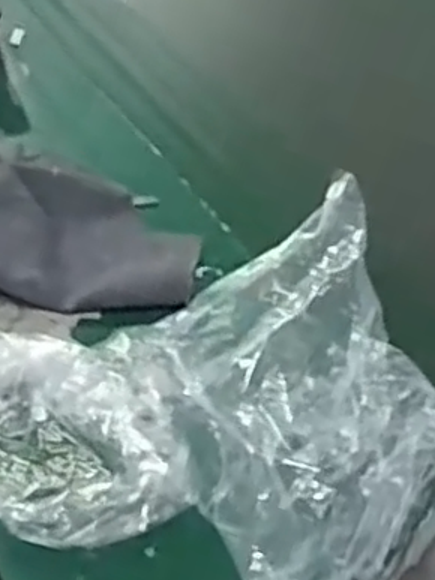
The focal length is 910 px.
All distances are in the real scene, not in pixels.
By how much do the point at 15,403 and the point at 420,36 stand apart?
1.753 m

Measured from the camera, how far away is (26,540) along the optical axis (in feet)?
1.786

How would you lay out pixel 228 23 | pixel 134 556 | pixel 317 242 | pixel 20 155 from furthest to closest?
pixel 228 23
pixel 20 155
pixel 317 242
pixel 134 556

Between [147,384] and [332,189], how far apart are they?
0.614ft

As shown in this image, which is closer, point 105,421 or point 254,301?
point 105,421

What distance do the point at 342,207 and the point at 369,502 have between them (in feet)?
0.659

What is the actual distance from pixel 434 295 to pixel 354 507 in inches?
13.28

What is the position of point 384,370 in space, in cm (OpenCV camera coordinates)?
(11.4, 5.6, 63.4)

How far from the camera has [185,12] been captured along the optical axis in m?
2.154

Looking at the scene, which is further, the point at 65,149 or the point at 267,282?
the point at 65,149

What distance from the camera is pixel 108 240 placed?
719mm

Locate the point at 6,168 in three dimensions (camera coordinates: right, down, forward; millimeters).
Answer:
(-163, -94, 703)

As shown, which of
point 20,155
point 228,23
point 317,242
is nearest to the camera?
point 317,242

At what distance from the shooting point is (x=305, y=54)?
2.197 m

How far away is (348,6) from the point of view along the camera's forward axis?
216.7cm

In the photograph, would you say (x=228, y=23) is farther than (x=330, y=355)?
Yes

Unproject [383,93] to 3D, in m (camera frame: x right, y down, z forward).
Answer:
(0.379, -0.451, 2.177)

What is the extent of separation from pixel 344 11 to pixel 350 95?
18.8cm

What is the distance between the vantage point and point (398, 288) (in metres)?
0.875

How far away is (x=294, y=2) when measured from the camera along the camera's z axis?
217.2 centimetres

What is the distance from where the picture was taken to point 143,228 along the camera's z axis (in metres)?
0.729

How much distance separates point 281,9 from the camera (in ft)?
7.111

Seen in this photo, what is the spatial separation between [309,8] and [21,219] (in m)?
1.640
